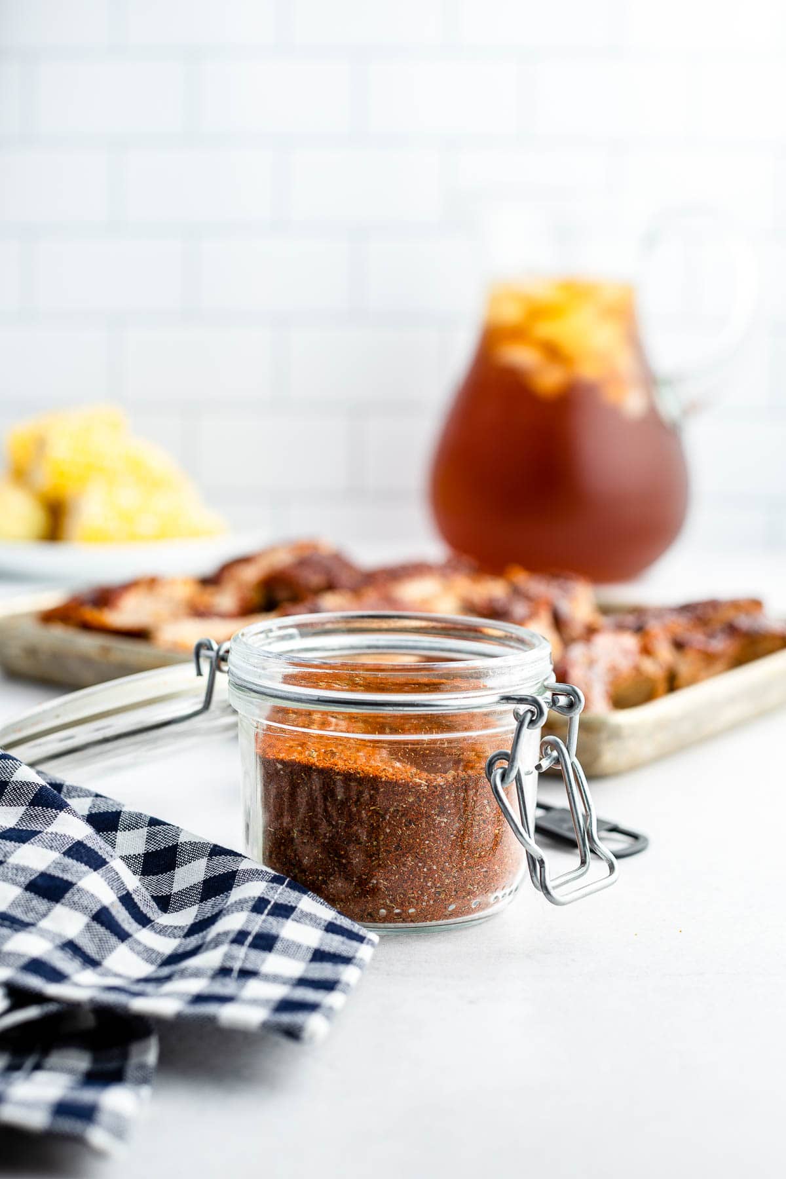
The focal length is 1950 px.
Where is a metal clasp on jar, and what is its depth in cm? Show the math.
Location: (575, 792)
Edge pixels: (533, 695), (570, 903)
Apparent span = √((570 − 533)² + (903 − 695)²) = 211 px
True span ≈ 5.7 cm
Depth = focal length × true span / apparent span = 1950 × 5.7 / 211 = 52.7 cm
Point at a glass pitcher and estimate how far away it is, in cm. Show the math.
Location: (576, 418)
Edge pixels: (488, 567), (703, 210)
Apparent span = √((703 − 488)² + (567 − 210)²) = 417 px
True span ≈ 20.6 cm
Depth = focal length × true span / apparent span = 1950 × 20.6 / 417 = 96.3 cm
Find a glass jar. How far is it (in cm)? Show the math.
Location: (402, 762)
Edge pixels: (228, 670), (614, 872)
Apparent span = √((614 − 228)² + (872 − 670)²) = 436 px
True span ≈ 11.9 cm
Depth = focal length × true span / apparent span = 1950 × 11.9 / 436 = 53.2 cm
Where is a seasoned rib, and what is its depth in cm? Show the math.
Location: (276, 578)
Edge pixels: (200, 597), (349, 561)
Apparent span = √((349 − 200)² + (597 − 561)²) = 153 px
True span ≈ 6.6 cm
Depth = focal length × true span / apparent span = 1950 × 6.6 / 153 = 84.1 cm
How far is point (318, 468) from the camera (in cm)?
131.7
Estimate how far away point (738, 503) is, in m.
1.324
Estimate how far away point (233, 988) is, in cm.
47.9
